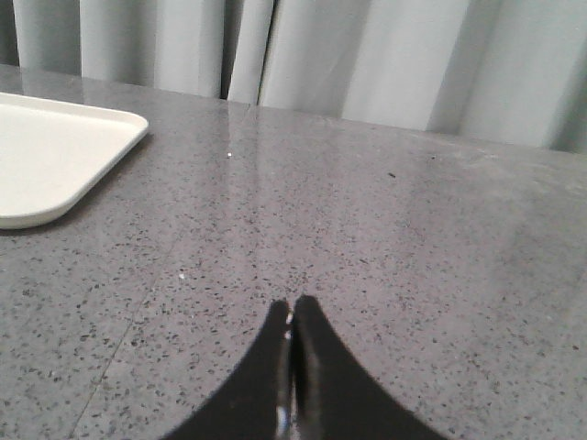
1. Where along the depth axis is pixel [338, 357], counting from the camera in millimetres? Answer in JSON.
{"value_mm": 83}
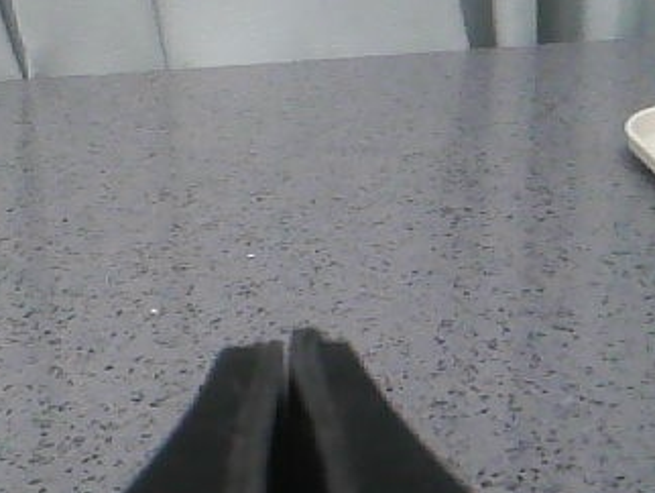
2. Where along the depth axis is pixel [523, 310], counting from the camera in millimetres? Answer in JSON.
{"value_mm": 319}
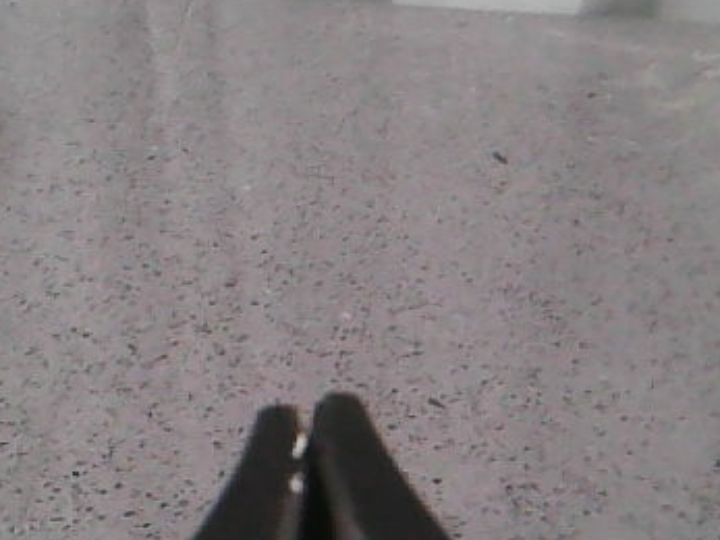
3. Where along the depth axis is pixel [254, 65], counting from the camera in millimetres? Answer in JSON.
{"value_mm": 537}
